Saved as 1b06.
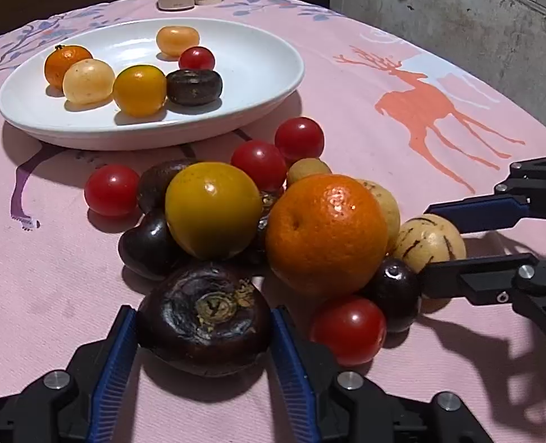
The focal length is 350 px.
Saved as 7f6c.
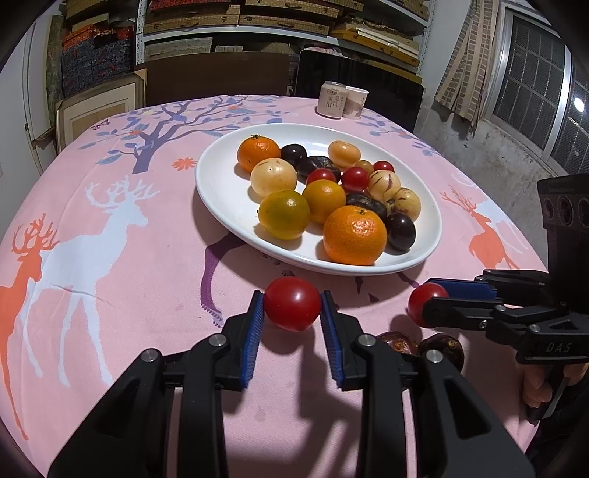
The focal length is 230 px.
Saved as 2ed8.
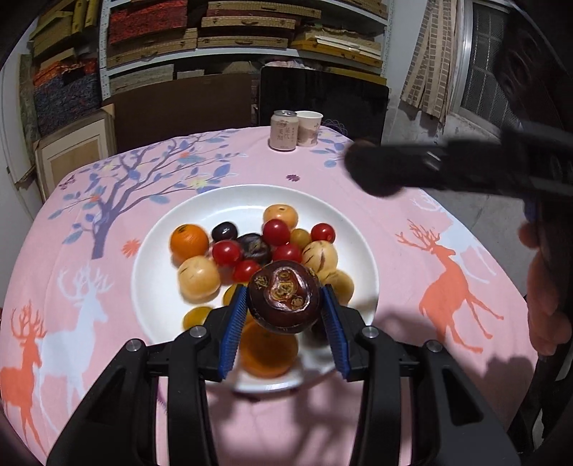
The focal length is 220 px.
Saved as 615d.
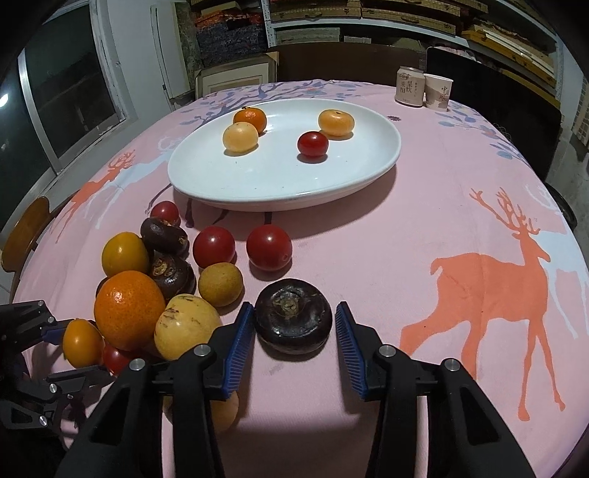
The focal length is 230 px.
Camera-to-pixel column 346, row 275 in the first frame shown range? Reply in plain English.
Looks like 11.7 cm.

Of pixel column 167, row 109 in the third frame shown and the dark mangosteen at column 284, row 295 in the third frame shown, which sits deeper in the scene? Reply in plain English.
It's pixel column 167, row 109 in the third frame shown.

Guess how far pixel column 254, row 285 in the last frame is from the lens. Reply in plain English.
Estimated at 14.8 cm.

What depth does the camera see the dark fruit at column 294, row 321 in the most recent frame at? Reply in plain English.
It's roughly 10.8 cm from the lens.

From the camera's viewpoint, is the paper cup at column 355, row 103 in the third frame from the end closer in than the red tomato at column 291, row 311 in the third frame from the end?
No

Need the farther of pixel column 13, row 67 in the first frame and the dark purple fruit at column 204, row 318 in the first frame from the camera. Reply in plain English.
That would be pixel column 13, row 67 in the first frame.

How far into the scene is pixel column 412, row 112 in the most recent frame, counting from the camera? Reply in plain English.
Roughly 34.8 cm.

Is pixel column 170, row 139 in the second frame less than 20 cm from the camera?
No

